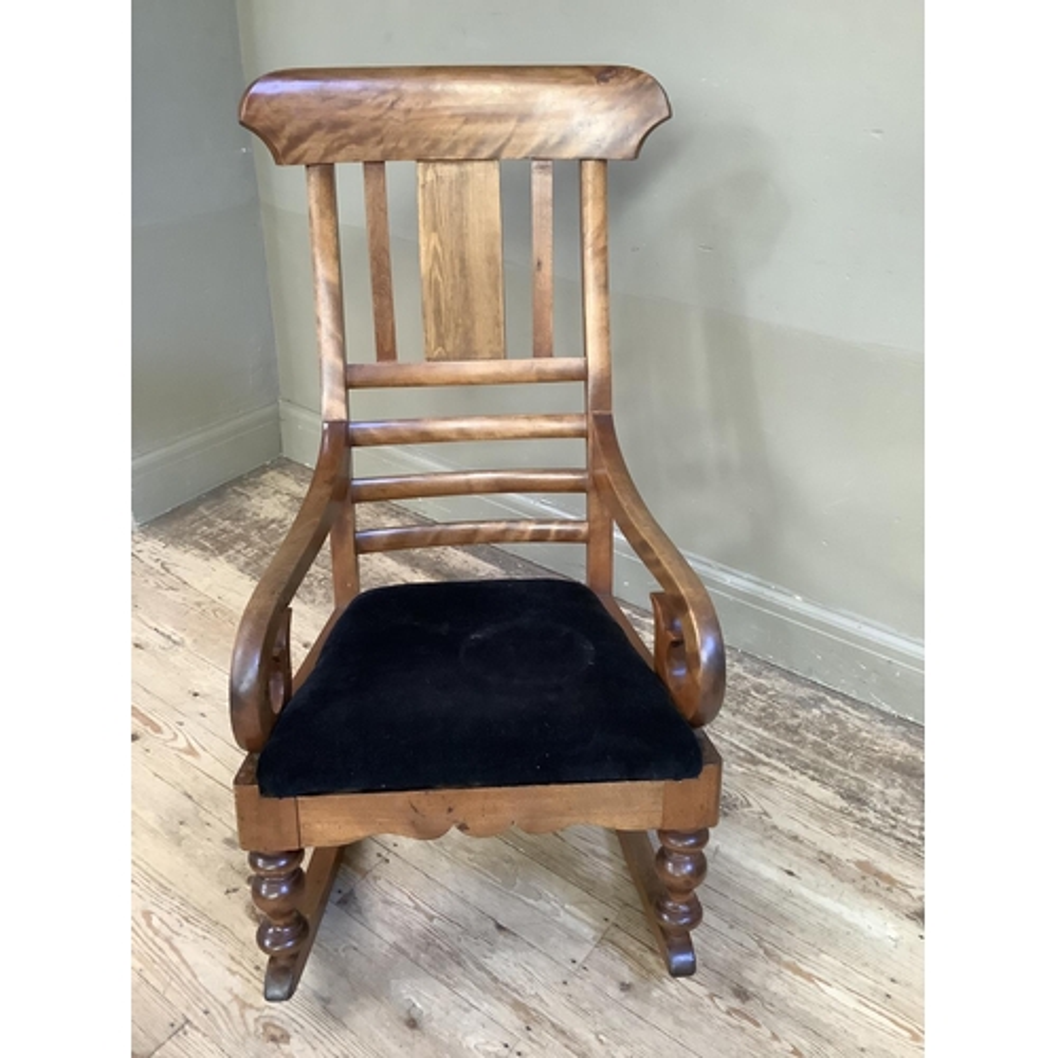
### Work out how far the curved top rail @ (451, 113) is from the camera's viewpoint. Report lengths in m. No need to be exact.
about 1.90m

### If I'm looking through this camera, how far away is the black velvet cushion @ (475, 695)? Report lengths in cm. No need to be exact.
about 175cm

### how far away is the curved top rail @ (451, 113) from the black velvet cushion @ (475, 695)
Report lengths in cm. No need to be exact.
about 72cm

